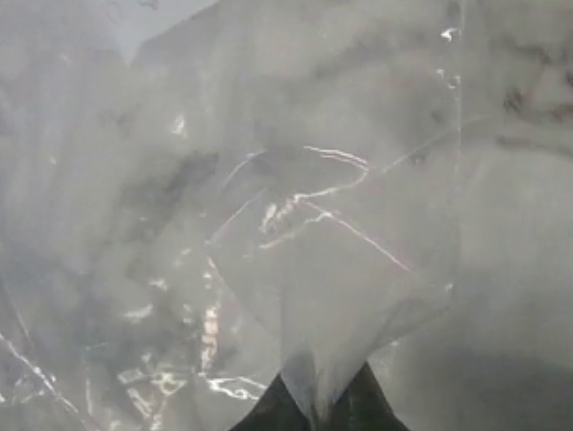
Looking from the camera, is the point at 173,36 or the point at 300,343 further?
the point at 173,36

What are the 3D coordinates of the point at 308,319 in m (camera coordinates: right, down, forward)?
(0.006, 0.026, 0.185)

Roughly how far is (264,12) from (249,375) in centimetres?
9.9

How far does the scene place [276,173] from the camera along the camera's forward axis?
196 mm

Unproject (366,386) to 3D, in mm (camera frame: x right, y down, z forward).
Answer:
(13, 28, 119)

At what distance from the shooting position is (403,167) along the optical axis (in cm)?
16.1

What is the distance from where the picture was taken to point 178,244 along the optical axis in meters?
0.24

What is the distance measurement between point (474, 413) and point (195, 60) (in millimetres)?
135

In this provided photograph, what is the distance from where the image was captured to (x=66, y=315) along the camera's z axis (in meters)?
0.31

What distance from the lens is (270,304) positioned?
0.654 feet

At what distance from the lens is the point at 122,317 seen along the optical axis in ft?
0.88

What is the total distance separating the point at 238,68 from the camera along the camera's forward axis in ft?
0.69

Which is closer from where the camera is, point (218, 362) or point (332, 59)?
point (332, 59)

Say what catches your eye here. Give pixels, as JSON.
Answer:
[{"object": "clear zip-top bag", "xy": [169, 214]}]

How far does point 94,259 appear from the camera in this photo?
28.6cm

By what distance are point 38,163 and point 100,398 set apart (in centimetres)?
10.6

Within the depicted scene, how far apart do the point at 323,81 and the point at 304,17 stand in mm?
18

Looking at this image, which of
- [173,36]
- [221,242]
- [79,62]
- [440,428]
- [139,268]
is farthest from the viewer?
[79,62]
